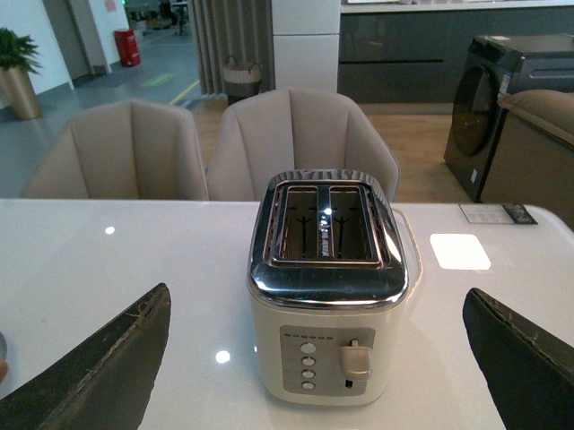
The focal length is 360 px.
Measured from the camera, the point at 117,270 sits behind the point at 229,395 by 8 in.
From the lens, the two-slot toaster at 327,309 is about 12 in away.
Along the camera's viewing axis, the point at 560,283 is 22 in out.
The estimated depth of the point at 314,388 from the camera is 14 in.
